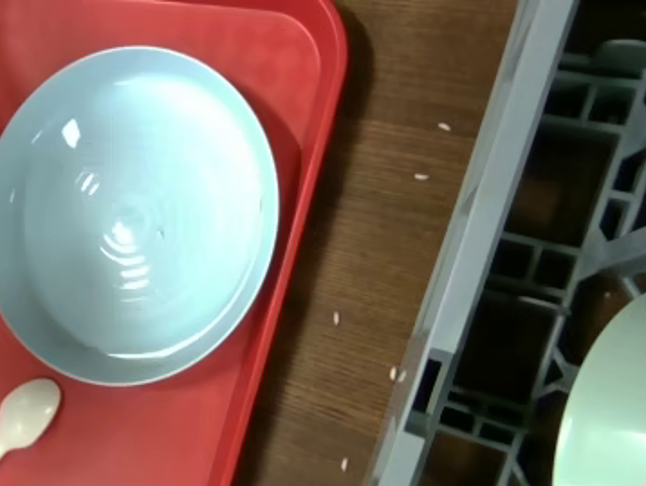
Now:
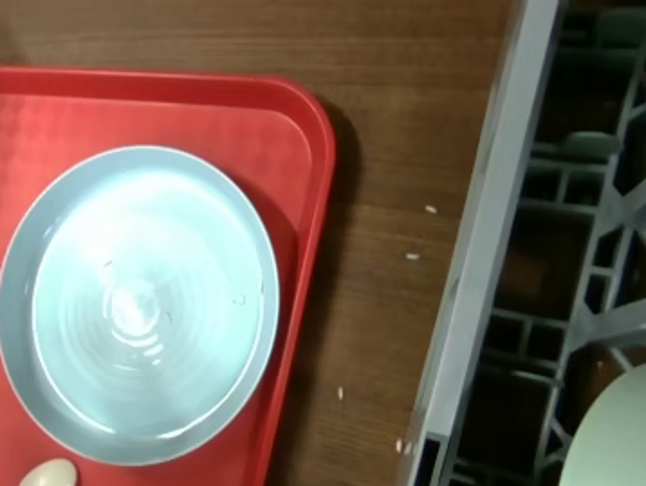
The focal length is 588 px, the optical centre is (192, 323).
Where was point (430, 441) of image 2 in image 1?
[431, 361]
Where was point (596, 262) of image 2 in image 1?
[616, 186]
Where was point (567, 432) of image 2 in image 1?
[570, 362]
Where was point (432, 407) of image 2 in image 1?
[437, 326]
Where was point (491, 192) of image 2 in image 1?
[520, 91]
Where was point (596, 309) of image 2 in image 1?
[611, 236]
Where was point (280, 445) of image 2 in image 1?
[271, 369]
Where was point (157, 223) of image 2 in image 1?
[152, 133]
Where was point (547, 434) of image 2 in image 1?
[548, 363]
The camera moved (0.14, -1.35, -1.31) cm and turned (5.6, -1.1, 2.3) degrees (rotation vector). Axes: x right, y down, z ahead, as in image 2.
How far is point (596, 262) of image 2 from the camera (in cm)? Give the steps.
Same point in image 1: (616, 186)
Lens distortion: small
With the camera's turn undone = (616, 186) rotated by (-5.6, 1.1, -2.3) degrees = (620, 227)
Disparity in y = 227 - 262 = -35 px
Pixels from centre = 227 - 323 = -96 px
Depth = (focal length * move down - pixels from centre * move ahead) / disparity = (588 * (-1.35) - (-96) * (-1.31)) / (-35) = (-793.8 - 125.76) / (-35) = -919.56 / (-35) = 26.3 cm
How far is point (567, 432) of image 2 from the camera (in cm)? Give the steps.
Same point in image 1: (570, 362)
Lens distortion: small
With the camera's turn undone = (570, 362) rotated by (-5.6, 1.1, -2.3) degrees = (593, 405)
Disparity in y = 405 - 432 = -27 px
Pixels from centre = 405 - 323 = 82 px
Depth = (focal length * move down - pixels from centre * move ahead) / disparity = (588 * (-1.35) - 82 * (-1.31)) / (-27) = (-793.8 - (-107.42)) / (-27) = -686.38 / (-27) = 25.4 cm
